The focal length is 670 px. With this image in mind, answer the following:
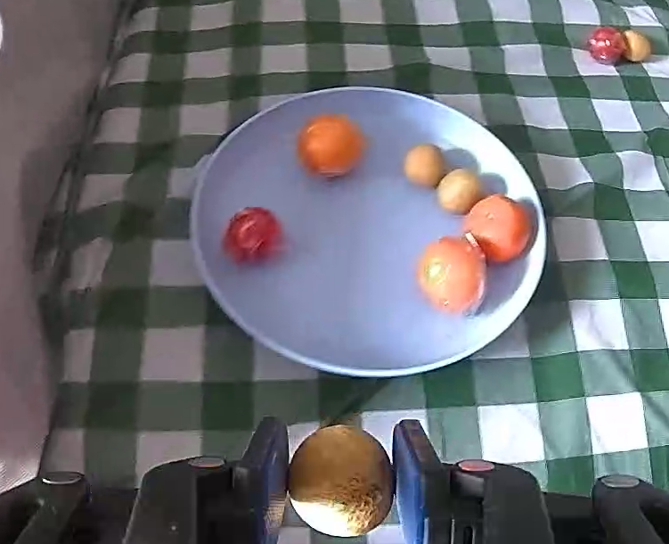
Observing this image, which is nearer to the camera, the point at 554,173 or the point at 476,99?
the point at 554,173

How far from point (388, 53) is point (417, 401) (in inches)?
10.39

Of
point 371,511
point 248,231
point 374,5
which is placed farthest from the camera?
point 374,5

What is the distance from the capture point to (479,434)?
0.324 m

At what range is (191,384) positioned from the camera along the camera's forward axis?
32.9cm

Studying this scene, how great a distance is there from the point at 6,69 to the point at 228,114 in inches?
6.38

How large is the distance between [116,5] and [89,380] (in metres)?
0.289

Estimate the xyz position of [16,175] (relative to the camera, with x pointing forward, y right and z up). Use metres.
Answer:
(0.287, -0.151, 0.046)

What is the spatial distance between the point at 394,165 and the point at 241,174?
0.305ft

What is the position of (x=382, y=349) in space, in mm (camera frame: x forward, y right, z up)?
(339, 25, -40)

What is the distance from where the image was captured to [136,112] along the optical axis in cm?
42.8

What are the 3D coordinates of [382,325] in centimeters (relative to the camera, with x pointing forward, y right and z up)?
(34.7, 2.5, -2.8)

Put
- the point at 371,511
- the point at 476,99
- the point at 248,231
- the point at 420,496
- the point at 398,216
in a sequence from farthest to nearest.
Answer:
the point at 476,99 > the point at 398,216 > the point at 248,231 > the point at 371,511 > the point at 420,496

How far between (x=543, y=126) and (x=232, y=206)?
0.221 m

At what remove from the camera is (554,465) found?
314 millimetres

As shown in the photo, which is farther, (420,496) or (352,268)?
(352,268)

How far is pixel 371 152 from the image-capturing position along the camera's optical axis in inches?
15.96

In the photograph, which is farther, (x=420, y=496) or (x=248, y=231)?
(x=248, y=231)

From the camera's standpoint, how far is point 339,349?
1.106 feet

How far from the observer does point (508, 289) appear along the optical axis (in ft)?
1.148

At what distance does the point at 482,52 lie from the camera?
47.3 cm

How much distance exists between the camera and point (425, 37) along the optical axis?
0.481 meters

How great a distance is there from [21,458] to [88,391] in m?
0.062
